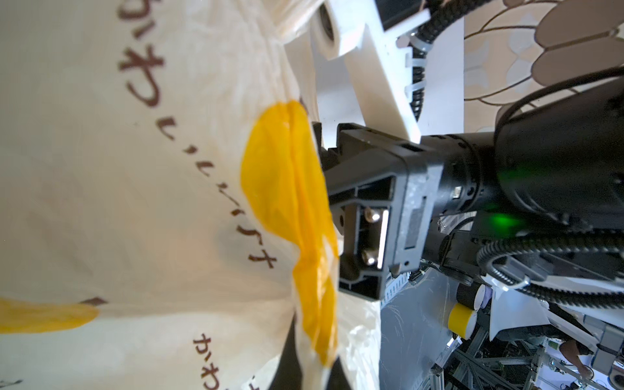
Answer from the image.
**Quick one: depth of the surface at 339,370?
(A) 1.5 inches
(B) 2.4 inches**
B

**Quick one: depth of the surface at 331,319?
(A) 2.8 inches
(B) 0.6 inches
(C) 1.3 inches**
A

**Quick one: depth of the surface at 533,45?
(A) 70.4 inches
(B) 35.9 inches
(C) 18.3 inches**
C

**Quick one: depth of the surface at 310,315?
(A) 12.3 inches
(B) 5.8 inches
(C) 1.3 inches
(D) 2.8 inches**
D

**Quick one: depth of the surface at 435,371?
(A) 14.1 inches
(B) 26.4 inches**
B

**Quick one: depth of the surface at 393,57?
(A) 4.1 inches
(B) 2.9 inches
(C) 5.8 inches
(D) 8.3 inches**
A

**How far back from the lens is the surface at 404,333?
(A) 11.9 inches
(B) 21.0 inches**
B

